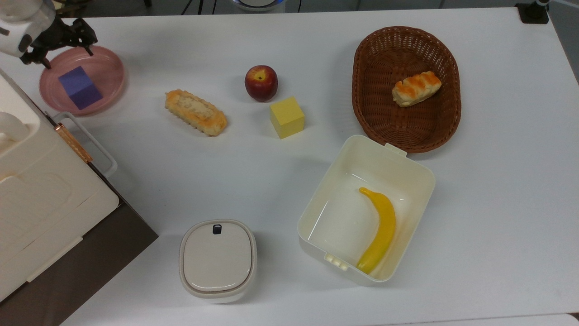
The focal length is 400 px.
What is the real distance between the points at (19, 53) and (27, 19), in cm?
6.1
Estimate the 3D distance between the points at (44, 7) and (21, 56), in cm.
16.9
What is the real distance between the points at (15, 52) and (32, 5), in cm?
8.6
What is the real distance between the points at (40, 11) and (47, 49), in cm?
13.5
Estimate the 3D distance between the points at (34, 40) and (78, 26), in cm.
8.9
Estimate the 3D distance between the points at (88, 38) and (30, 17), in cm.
16.1
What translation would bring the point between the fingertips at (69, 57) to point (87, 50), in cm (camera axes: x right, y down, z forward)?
4.9, -1.2, -1.9
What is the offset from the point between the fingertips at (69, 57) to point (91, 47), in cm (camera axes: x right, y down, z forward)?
5.3, -1.8, -1.4
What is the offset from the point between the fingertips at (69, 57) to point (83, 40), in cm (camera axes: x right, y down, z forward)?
4.9, -2.7, -3.9
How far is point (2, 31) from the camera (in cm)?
67.6
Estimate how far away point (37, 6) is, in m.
0.671
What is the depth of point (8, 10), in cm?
64.5
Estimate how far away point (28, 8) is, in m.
0.660
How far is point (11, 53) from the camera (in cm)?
68.1
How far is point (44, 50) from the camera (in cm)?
79.7
